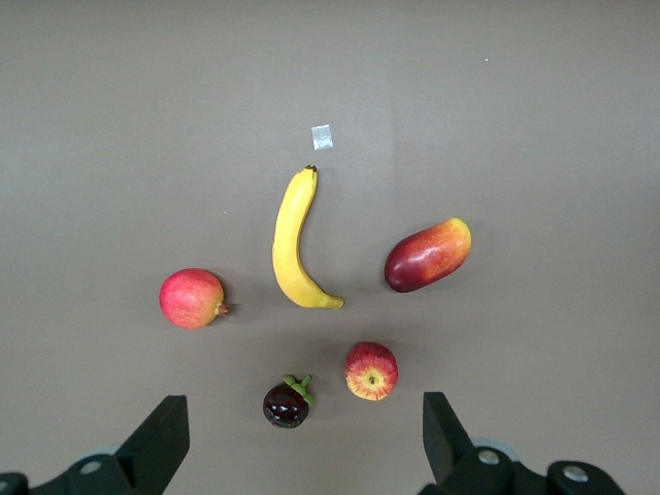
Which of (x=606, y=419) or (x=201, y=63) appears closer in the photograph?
(x=201, y=63)

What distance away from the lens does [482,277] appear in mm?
535

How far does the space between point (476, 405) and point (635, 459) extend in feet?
0.780

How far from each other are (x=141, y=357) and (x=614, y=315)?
0.658m

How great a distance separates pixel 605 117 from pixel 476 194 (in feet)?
0.609

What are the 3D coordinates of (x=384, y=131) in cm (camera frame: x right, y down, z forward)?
(6.6, -15.5, 51.4)

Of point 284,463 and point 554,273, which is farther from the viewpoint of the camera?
point 284,463

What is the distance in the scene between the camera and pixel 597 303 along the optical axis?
1.750ft

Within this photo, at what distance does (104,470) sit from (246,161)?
0.462 m

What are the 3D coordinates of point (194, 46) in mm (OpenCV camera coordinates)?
(-178, -263, 508)

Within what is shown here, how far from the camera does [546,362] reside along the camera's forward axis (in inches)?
21.53

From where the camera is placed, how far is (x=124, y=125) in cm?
52.5

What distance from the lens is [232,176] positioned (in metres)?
0.529

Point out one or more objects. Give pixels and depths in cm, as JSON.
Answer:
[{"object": "dark fruit", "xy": [285, 403], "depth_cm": 51.5}, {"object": "apple", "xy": [371, 369], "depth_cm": 49.9}, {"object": "nubbed fruit", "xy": [192, 299], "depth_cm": 48.5}, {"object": "banana", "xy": [296, 241], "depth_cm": 50.9}, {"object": "mango-like fruit", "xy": [426, 255], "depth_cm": 47.7}]

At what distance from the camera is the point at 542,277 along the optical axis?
0.532m

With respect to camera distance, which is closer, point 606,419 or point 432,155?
point 432,155

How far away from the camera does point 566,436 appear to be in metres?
0.561

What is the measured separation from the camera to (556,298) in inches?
21.05
